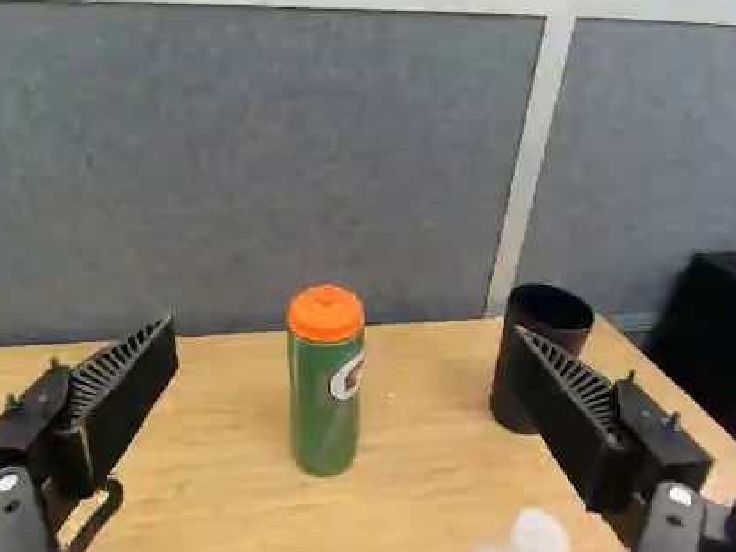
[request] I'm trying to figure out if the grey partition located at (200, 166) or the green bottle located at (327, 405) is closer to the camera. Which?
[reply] the green bottle
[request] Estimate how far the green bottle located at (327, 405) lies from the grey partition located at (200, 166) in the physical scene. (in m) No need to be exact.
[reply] ~0.36 m
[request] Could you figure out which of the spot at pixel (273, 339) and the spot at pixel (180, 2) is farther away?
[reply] the spot at pixel (273, 339)
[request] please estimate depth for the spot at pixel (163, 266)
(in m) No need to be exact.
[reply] ~0.62 m
